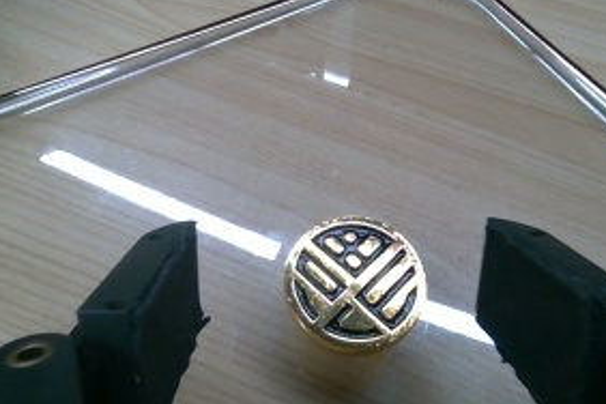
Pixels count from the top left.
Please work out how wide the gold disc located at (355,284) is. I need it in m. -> 0.033 m
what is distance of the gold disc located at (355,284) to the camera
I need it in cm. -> 11.1 cm
